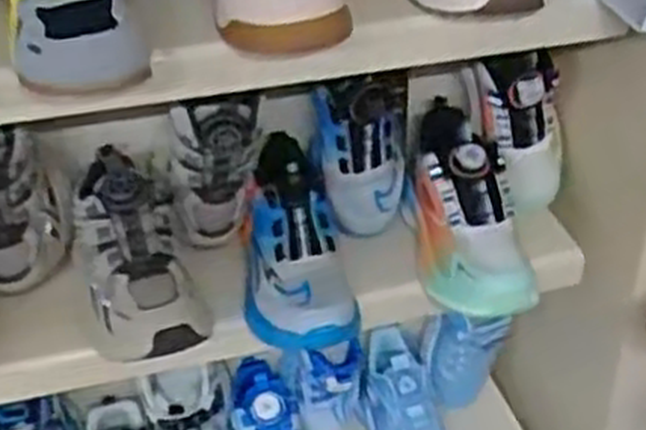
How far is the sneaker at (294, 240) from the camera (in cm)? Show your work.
Edge pixels: (267, 135), (328, 347)
True size parallel to the image plane ≈ 20.5 cm
Apparent size = sqrt((328 - 267)^2 + (347 - 135)^2) = 221 px
Focal length ≈ 980 px
Distance = focal length * true size / apparent size = 980 * 20.5 / 221 = 90.9 cm
